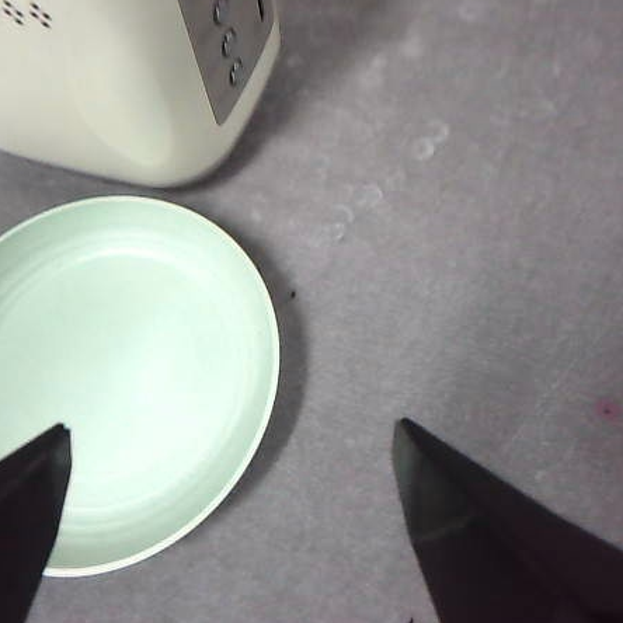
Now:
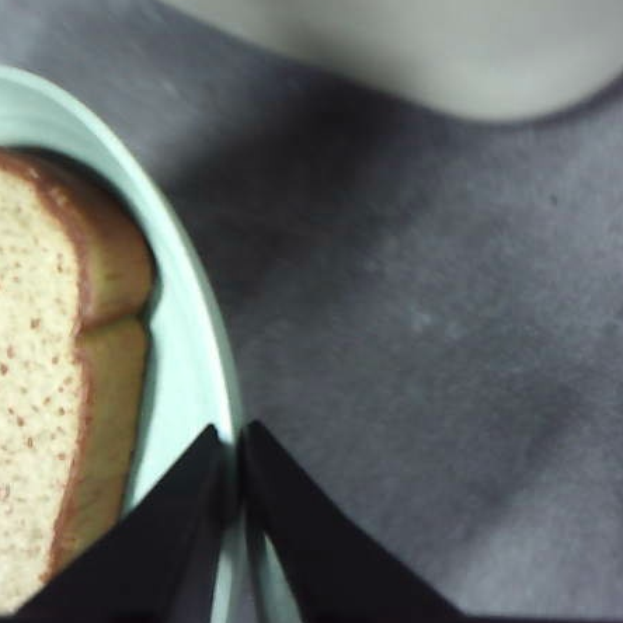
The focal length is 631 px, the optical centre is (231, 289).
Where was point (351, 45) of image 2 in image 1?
[76, 147]
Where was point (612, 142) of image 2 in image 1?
[233, 197]
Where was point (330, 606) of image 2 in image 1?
on the gripper
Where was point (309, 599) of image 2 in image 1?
on the gripper
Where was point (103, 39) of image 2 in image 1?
out of view
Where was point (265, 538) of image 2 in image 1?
on the gripper
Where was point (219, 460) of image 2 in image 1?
on the gripper
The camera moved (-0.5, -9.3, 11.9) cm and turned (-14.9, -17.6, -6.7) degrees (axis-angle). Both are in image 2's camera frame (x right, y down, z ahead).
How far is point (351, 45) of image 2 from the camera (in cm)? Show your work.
Same point in image 1: (76, 147)
Lens distortion: small
Without the rotation = (76, 147) rotated by (14.9, 17.6, 6.7) degrees = (297, -43)
Parallax in y = -43 - 45 = -88 px
Pixels from centre = -43 - 289 = -332 px
Depth = (focal length * move down - pixels from centre * move ahead) / parallax = (631 * (-9.3) - (-332) * 11.9) / (-88) = (-5868.3 - (-3950.8)) / (-88) = -1917.5 / (-88) = 21.8 cm
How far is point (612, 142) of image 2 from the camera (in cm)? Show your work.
Same point in image 1: (233, 197)
Lens distortion: small
Without the rotation = (233, 197) rotated by (14.9, 17.6, 6.7) degrees = (466, 21)
Parallax in x = 466 - 612 = -146 px
Pixels from centre = 466 - 231 = 235 px
Depth = (focal length * move right - pixels from centre * move ahead) / parallax = (631 * (-0.5) - 235 * 11.9) / (-146) = (-315.5 - 2796.5) / (-146) = -3112 / (-146) = 21.3 cm
